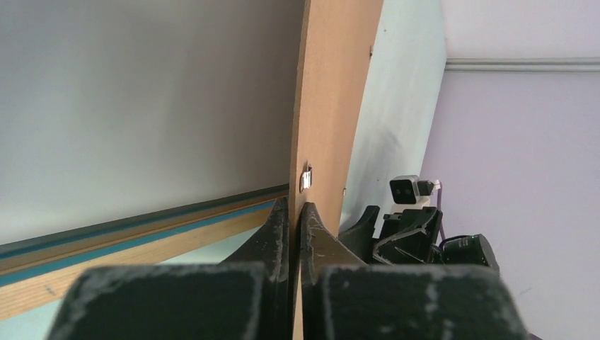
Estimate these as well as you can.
What's the range from the camera to the spot at (535,173)?
Options: 77.2 centimeters | 52.8 centimeters | 113.0 centimeters

77.2 centimeters

What's the camera depth reading for the spot at (381,37)?
Options: 26.6 centimeters | 42.7 centimeters

42.7 centimeters

Quick one: depth of the spot at (565,298)?
Options: 69.9 centimeters | 124.7 centimeters

69.9 centimeters

In this photo, does the spot at (456,215) lie less than 62 centimeters from the point the shot was taken from?
Options: Yes | No

No

Camera distance of the spot at (15,103)?
Options: 11.9 centimeters | 6.9 centimeters

11.9 centimeters

Does the spot at (387,211) appear closer to the camera than the spot at (122,216) in this picture?
Options: No | Yes

No

The spot at (122,216) is how far from the spot at (15,103)?
Options: 10.2 centimeters | 14.7 centimeters | 4.8 centimeters | 7.0 centimeters

7.0 centimeters

